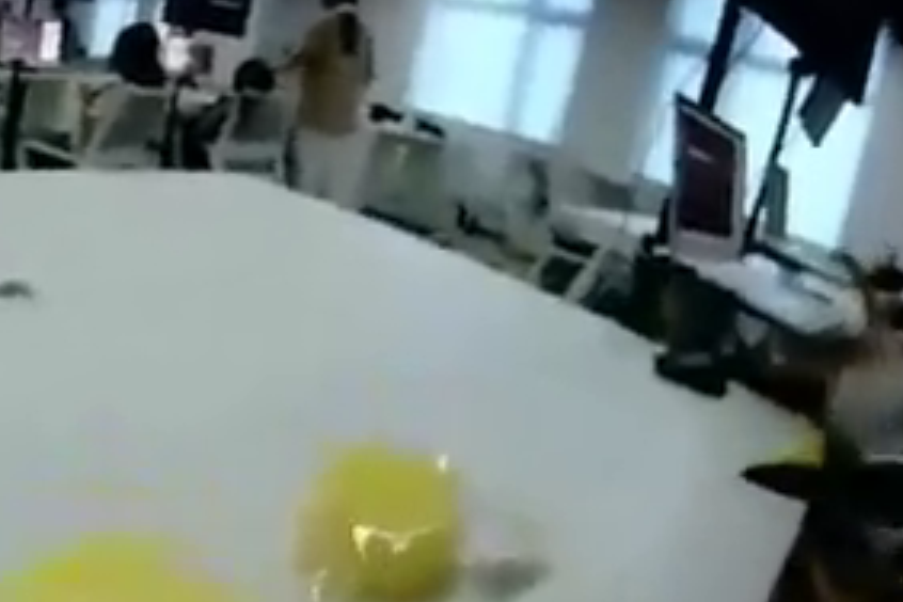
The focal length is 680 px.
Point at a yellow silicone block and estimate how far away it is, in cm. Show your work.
Pixel: (382, 523)
Edges: (299, 526), (462, 526)
Size in pixels = 462 - 299 = 163 px
Real size ≈ 7.8 cm
Distance from the camera = focal length * real size / size in pixels = 680 * 7.8 / 163 = 32.5 cm
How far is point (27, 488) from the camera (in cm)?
31.9
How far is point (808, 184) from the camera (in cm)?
357.9
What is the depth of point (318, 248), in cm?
88.9
